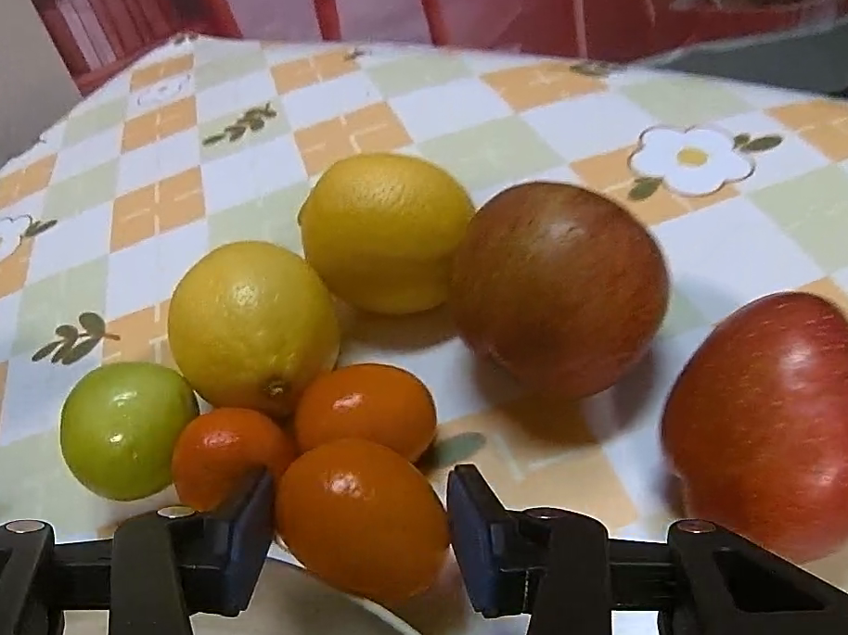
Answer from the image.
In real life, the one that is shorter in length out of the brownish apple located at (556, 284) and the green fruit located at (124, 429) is the green fruit.
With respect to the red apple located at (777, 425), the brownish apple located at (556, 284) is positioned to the left in the frame.
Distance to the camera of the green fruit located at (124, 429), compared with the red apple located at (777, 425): farther.
